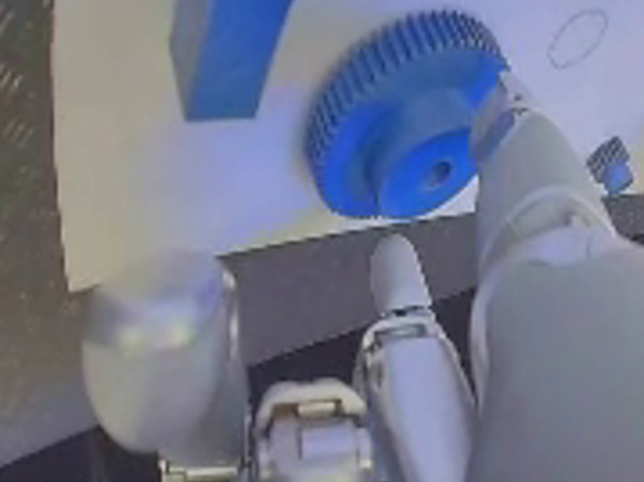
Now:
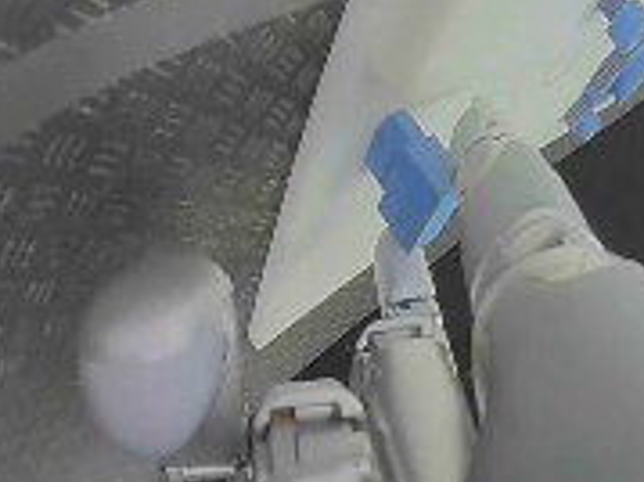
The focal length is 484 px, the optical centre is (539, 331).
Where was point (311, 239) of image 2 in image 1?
[139, 112]
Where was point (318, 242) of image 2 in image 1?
[158, 131]
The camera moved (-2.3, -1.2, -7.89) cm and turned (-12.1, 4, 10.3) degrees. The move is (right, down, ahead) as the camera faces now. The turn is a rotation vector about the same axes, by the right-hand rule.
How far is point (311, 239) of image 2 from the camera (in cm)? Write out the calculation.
Same point in image 1: (139, 112)
Lens distortion: too large to triangulate
Depth ~ 14.1 cm
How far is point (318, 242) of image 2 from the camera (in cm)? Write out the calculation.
Same point in image 1: (158, 131)
Lens distortion: too large to triangulate
Depth ~ 14.8 cm
